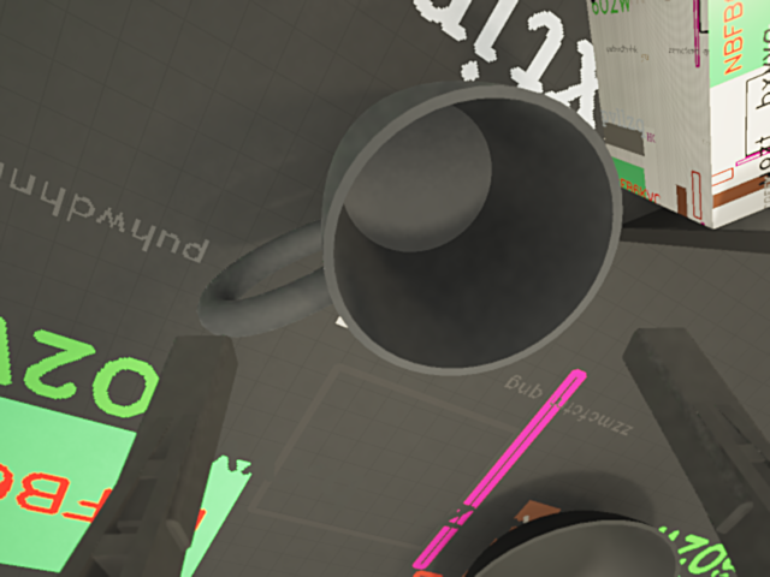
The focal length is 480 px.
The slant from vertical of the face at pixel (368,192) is 90 degrees.
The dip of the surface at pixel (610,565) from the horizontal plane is 31 degrees.
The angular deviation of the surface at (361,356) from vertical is 90 degrees.
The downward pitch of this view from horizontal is 61 degrees.
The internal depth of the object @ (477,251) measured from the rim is 6.5cm.
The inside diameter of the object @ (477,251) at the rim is 6.8cm.
